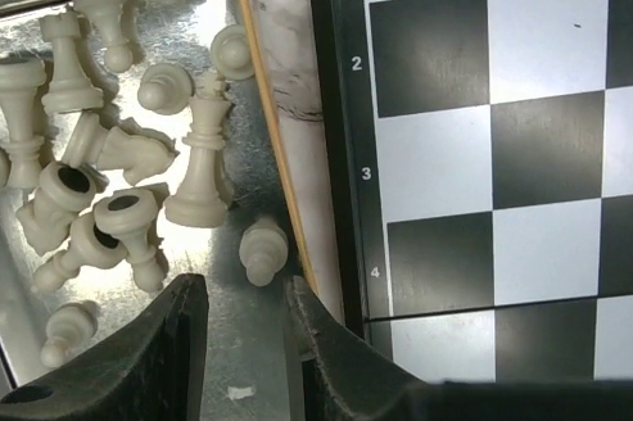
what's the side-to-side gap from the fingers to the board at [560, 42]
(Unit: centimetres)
right 8.7 cm
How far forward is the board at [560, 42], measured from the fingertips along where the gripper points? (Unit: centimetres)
5.1 cm
